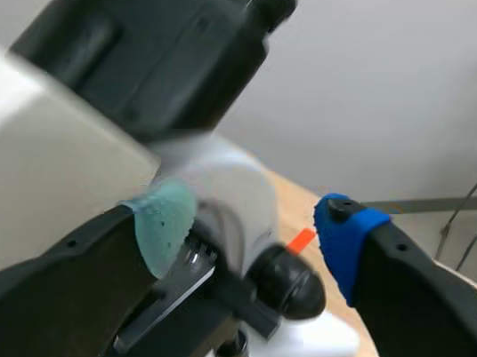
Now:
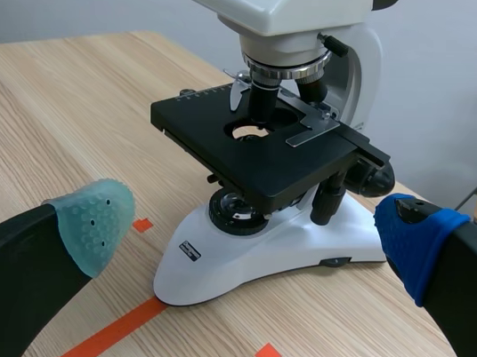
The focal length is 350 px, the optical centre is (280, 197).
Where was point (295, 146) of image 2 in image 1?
[124, 349]
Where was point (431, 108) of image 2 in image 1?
[425, 87]
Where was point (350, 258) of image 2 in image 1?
out of view
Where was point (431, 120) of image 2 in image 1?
[427, 99]
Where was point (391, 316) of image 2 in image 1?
out of view
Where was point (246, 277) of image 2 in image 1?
out of view
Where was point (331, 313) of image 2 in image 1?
out of view
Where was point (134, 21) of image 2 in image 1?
hidden
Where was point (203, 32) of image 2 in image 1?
hidden
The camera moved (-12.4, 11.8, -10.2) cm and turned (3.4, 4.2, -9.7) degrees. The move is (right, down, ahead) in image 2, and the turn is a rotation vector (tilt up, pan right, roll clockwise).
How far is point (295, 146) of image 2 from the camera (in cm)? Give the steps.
Match in image 1: (124, 349)
Lens distortion: small
With the camera's turn undone = (124, 349) rotated by (-3.4, -4.2, 9.7) degrees = (60, 348)
Disparity in x = 60 − 295 = -235 px
Pixels from centre = 60 − 280 = -220 px
Depth = (focal length × move right − pixels from centre × move ahead) / disparity = (350 × (-12.4) − (-220) × (-10.2)) / (-235) = (-4340 − 2244) / (-235) = -6584 / (-235) = 28.0 cm
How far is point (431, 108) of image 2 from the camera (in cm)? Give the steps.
Match in image 1: (425, 87)
Lens distortion: small
With the camera's turn undone = (425, 87) rotated by (-3.4, -4.2, 9.7) degrees = (408, 135)
Disparity in y = 135 − 108 = 27 px
Pixels from centre = 135 − 197 = -62 px
Depth = (focal length × move down − pixels from centre × move ahead) / disparity = (350 × 11.8 − (-62) × (-10.2)) / 27 = (4130 − 632.4) / 27 = 3497.6 / 27 = 129.5 cm
